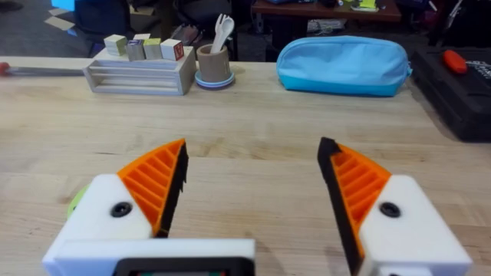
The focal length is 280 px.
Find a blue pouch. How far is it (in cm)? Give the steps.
Pixel: (348, 65)
Endpoints: (277, 62), (409, 68)
Size in the image = sqrt((409 - 277)^2 + (68 - 62)^2) = 132 px
True size ≈ 23.7 cm
Depth = focal length * true size / size in the image = 280 * 23.7 / 132 = 50.3 cm
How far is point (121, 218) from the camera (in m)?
0.112
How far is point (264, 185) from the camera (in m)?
0.364
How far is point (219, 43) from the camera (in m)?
0.530
